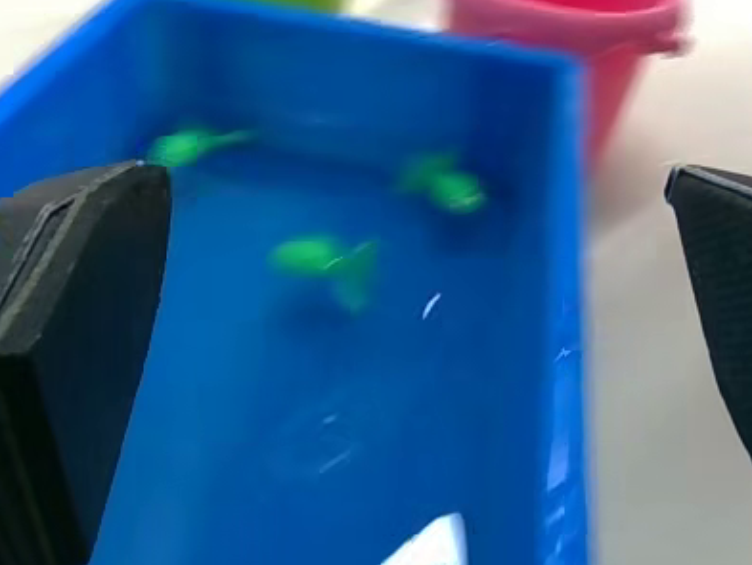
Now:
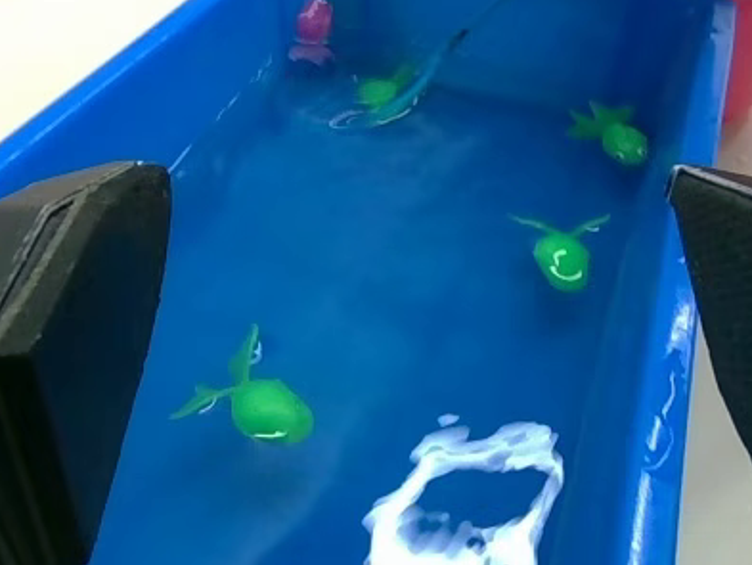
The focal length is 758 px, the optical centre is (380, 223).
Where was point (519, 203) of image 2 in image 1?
[388, 278]
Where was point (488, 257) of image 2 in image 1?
[362, 341]
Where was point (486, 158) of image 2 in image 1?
[351, 229]
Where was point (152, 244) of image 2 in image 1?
on the gripper
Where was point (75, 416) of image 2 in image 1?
on the gripper
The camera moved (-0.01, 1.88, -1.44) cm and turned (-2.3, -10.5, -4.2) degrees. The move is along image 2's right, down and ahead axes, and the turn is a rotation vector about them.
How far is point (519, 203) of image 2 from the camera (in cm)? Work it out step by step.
In image 1: (388, 278)
Lens distortion: small
Corrected for the turn = (388, 278) rotated by (2.3, 10.5, 4.2) degrees = (525, 254)
Disparity in y = 254 − 203 = 51 px
Pixels from centre = 254 − 223 = 31 px
Depth = (focal length × move down − pixels from centre × move ahead) / disparity = (758 × 1.88 − 31 × (-1.44)) / 51 = (1425.04 − (-44.64)) / 51 = 1469.68 / 51 = 28.8 cm
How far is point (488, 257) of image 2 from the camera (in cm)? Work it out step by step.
In image 1: (362, 341)
Lens distortion: small
Corrected for the turn = (362, 341) rotated by (2.3, 10.5, 4.2) degrees = (494, 315)
Disparity in y = 315 − 257 = 58 px
Pixels from centre = 315 − 223 = 92 px
Depth = (focal length × move down − pixels from centre × move ahead) / disparity = (758 × 1.88 − 92 × (-1.44)) / 58 = (1425.04 − (-132.48)) / 58 = 1557.52 / 58 = 26.9 cm
